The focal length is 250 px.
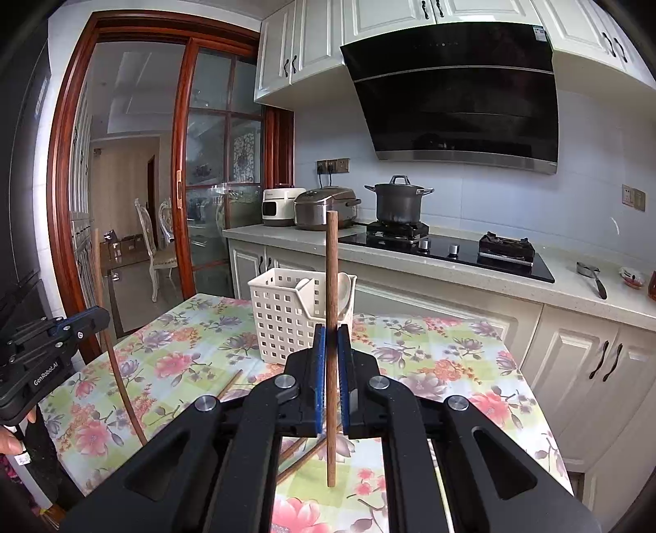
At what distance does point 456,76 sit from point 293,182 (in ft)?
4.335

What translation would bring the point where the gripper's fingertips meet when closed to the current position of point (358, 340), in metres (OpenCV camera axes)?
(0.056, 0.102, 0.357)

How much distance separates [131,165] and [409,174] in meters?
5.765

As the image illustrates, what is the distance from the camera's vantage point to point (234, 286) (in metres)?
1.478

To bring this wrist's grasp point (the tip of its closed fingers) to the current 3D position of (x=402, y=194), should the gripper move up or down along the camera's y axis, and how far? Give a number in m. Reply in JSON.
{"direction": "up", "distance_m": 0.330}

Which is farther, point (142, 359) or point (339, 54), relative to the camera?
point (339, 54)

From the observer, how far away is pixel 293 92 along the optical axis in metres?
1.226

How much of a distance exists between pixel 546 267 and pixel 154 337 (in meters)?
1.137

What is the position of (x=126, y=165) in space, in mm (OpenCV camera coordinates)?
(-4404, -2300, 3802)

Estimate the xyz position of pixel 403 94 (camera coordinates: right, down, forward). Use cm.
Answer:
(32.0, -76.9, 87.4)

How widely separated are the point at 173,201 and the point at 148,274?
271.8 cm

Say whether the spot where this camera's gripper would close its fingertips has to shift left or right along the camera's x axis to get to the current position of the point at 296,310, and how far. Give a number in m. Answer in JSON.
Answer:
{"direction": "left", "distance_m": 0.049}

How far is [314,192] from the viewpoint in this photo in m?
1.236

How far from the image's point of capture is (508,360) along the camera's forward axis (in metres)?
0.380

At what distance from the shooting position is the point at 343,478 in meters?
0.206

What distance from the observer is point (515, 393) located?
294mm

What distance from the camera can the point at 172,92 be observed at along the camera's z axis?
2697 millimetres

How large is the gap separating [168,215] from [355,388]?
3.710 metres

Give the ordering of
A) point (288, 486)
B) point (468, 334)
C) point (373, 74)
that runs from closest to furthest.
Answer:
1. point (288, 486)
2. point (468, 334)
3. point (373, 74)

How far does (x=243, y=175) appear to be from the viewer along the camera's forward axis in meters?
1.592

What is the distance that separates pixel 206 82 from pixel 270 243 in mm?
1214

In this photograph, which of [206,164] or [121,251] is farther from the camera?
[121,251]

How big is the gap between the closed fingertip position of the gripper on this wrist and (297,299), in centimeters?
22.4

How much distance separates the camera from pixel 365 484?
197 millimetres

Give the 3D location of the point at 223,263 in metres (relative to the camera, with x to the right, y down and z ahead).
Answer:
(-0.724, -0.054, 1.617)

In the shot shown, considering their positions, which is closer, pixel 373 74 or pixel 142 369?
pixel 142 369

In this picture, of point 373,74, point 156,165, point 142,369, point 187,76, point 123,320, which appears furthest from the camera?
point 156,165
